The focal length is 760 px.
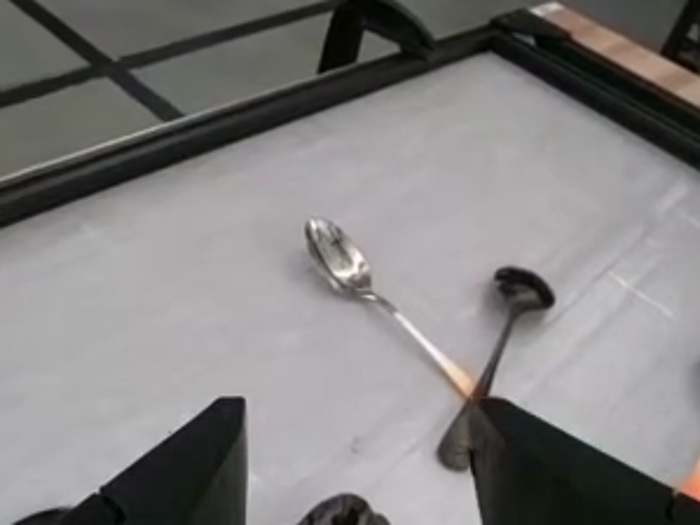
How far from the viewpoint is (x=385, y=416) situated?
0.38 m

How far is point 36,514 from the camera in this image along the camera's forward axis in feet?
0.96

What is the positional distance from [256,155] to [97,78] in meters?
1.81

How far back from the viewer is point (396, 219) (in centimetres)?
50.4

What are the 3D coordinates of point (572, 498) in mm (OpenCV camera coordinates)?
(22, 24, 76)

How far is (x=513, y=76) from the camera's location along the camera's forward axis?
705 mm

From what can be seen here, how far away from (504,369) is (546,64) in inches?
15.33

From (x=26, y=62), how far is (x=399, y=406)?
81.95 inches

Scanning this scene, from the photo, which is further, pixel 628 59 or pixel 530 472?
pixel 628 59

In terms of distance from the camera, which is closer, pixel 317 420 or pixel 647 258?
pixel 317 420

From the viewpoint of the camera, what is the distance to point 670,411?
43.2 cm

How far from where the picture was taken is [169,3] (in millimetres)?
2589

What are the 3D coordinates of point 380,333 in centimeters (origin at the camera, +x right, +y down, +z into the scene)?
(1.6, 4.0, 42.2)

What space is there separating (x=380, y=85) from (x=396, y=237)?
19.2cm

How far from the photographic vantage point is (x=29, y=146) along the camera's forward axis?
184.1 centimetres

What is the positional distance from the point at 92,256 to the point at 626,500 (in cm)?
38.0

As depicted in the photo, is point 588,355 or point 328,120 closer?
point 588,355

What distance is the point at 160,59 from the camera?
2.29 meters

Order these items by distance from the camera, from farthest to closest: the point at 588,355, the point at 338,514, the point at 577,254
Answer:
1. the point at 577,254
2. the point at 588,355
3. the point at 338,514

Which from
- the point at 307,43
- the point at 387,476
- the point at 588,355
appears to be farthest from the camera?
the point at 307,43

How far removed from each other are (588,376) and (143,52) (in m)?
2.12

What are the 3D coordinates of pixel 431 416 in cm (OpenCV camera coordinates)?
(4.1, 7.8, 38.6)

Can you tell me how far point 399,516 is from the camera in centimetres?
33.8
